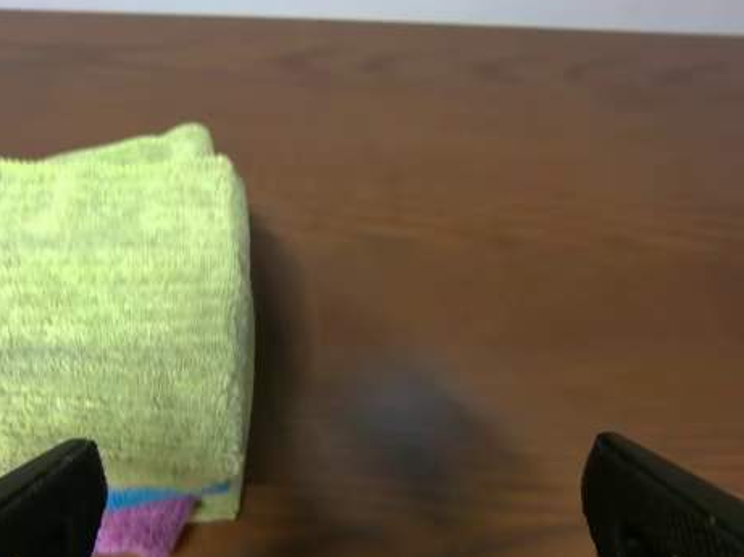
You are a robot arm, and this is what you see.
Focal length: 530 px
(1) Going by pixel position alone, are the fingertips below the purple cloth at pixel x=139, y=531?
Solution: no
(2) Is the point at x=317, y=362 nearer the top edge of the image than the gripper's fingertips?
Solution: yes
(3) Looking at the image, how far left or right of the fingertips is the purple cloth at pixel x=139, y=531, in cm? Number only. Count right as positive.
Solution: -7.7
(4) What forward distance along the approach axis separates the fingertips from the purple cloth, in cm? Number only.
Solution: 7.0
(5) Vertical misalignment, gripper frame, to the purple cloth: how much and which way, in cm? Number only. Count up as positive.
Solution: -11.0
